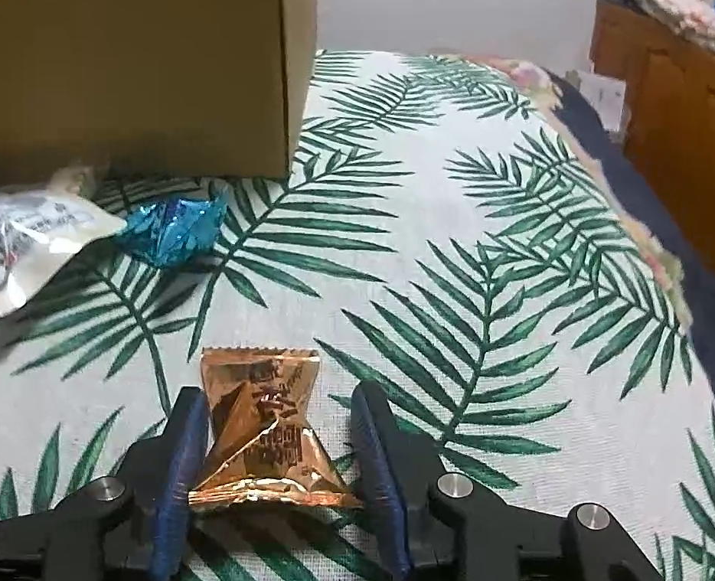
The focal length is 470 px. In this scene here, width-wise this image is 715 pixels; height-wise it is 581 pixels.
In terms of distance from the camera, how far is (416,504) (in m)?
0.078

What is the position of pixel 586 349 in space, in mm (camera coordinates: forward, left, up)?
(155, -83, -21)

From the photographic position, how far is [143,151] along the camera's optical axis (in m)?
0.202

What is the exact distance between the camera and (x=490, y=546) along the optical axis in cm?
6.6

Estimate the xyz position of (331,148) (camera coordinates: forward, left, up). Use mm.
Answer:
(246, 13, 76)

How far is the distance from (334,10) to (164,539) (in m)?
2.092

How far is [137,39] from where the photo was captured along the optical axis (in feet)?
0.527

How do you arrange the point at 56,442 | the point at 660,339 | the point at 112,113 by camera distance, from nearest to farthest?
1. the point at 56,442
2. the point at 660,339
3. the point at 112,113

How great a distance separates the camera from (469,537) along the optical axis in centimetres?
6.8

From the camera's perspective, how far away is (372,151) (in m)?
0.244

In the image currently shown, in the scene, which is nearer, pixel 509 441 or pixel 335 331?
pixel 509 441

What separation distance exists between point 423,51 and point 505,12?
0.427 m

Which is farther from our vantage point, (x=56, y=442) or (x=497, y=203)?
(x=497, y=203)

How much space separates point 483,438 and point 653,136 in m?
1.771

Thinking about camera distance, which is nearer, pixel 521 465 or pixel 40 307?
pixel 521 465

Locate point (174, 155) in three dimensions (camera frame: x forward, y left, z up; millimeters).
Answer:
(204, 85, 65)

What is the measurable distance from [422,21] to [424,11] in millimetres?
44

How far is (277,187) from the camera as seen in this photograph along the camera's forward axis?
211 millimetres

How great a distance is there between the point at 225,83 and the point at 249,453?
0.499 feet

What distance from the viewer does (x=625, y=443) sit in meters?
0.127

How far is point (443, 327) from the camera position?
0.158 meters

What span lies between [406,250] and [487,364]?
0.195 ft

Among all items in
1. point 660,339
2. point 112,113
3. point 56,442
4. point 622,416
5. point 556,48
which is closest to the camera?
point 56,442
